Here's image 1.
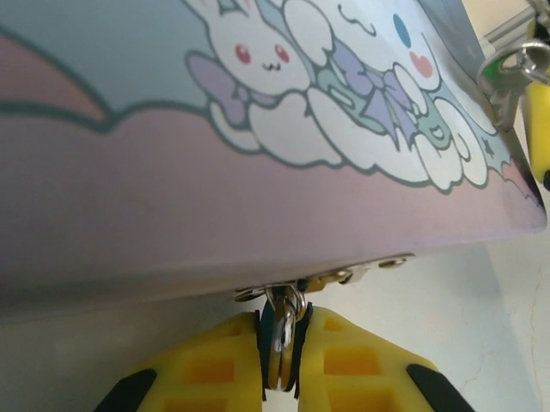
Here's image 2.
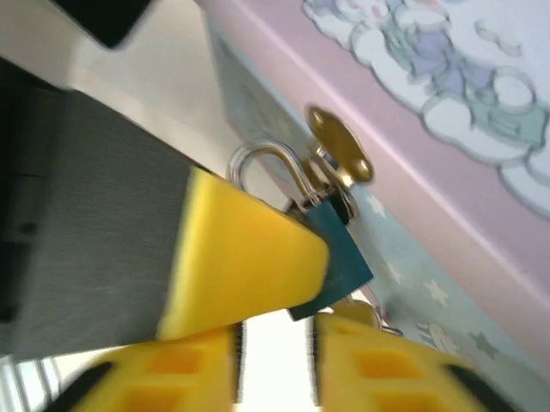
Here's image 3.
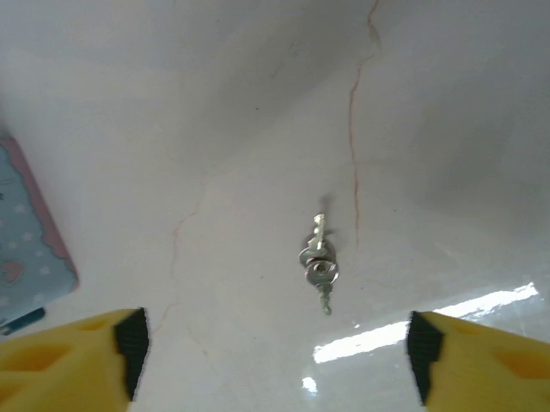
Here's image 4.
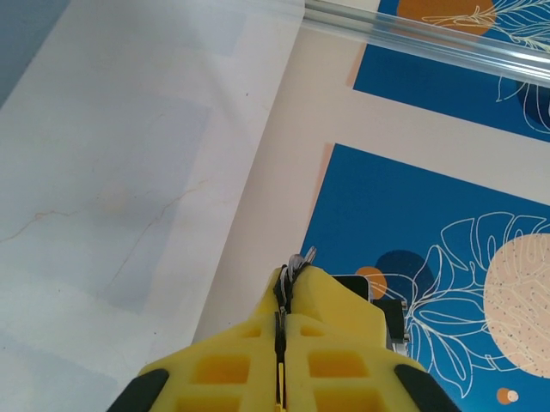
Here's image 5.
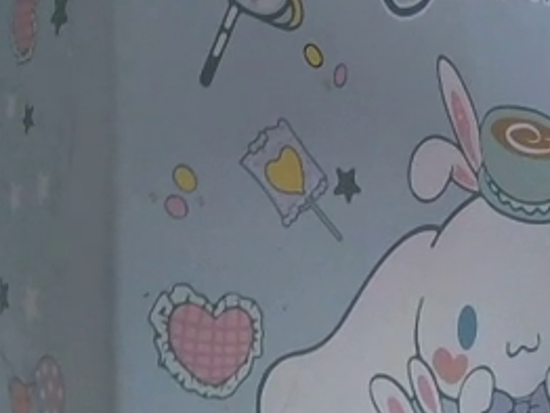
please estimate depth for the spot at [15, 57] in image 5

147 mm from the camera.

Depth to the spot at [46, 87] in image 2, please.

It's about 73 mm away.

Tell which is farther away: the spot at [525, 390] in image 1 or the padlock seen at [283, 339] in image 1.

The spot at [525, 390] in image 1, I'd say.

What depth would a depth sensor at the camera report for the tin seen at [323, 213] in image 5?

Roughly 132 mm.

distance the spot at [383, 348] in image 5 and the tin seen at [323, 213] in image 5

That's roughly 26 mm.

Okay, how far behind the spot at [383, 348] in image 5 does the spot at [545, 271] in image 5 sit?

The spot at [545, 271] in image 5 is farther by 26 mm.

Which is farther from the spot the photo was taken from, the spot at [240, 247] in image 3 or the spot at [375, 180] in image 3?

The farther one is the spot at [240, 247] in image 3.

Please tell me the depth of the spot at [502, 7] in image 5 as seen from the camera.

Somewhere near 158 mm.

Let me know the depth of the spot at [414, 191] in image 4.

The spot at [414, 191] in image 4 sits about 611 mm away.

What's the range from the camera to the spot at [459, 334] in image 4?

It's roughly 574 mm from the lens.

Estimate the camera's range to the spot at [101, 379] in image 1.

Close to 80 mm.

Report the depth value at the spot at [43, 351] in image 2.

Estimated at 69 mm.

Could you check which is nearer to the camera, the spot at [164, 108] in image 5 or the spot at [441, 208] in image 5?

Should be the spot at [164, 108] in image 5.

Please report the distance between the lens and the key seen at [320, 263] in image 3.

About 150 mm from the camera.

